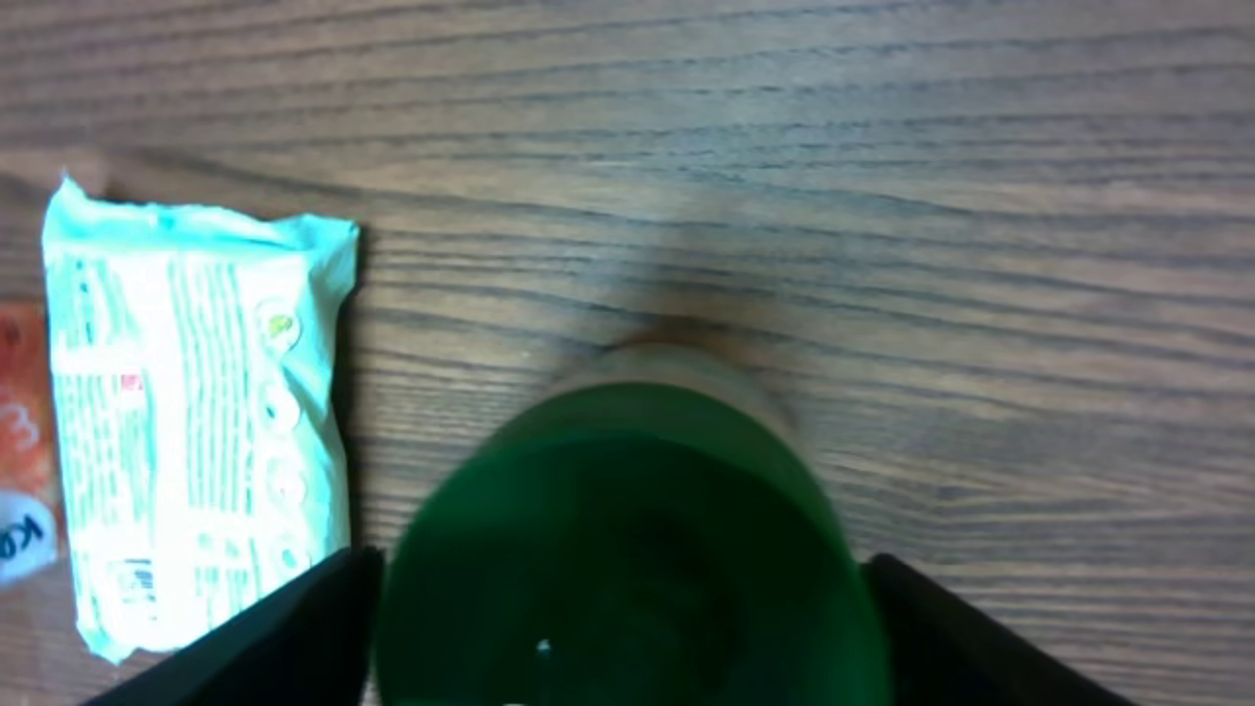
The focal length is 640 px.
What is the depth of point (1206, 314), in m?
0.141
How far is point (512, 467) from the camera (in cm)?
7.5
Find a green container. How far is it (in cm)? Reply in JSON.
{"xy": [624, 571], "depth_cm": 7.5}
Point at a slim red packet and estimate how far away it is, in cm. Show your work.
Position in the image: (32, 520)
Edge pixels: (32, 304), (32, 571)
Size in pixels = 571 - 304 = 267 px
Actual size ≈ 7.4 cm
Depth = focal length × actual size / size in pixels = 640 × 7.4 / 267 = 17.7 cm
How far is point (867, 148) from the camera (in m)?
0.146
